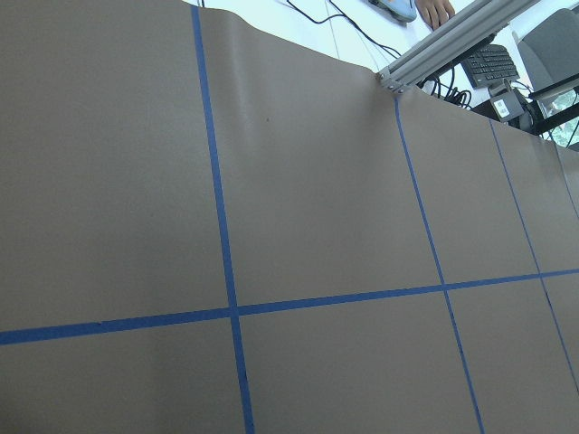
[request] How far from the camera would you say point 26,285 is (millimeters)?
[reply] 337 mm
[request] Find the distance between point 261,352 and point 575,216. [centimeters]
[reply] 115.7 cm
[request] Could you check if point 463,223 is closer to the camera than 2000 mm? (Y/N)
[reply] Y
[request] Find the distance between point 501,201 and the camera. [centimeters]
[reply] 93.3 cm
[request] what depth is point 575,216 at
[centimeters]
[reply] 120.9 cm
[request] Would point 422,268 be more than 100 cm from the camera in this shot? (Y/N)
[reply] N
